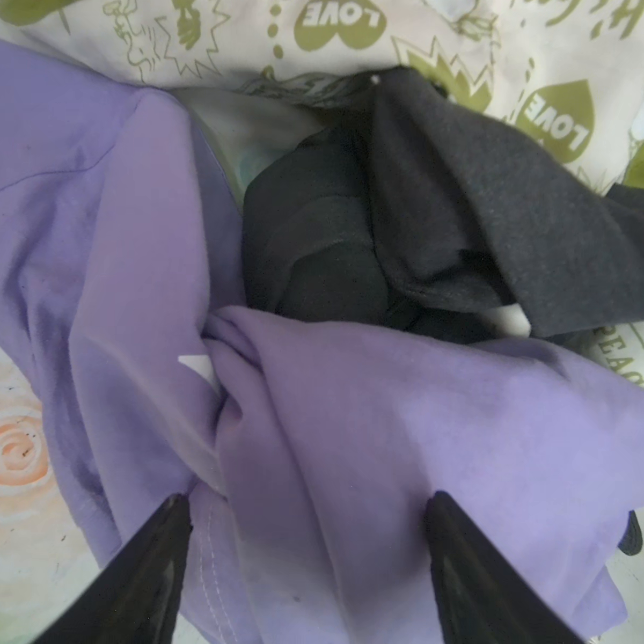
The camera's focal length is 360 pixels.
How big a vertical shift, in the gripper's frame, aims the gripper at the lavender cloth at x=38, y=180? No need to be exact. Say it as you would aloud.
up by six centimetres

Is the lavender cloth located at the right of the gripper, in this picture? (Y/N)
N

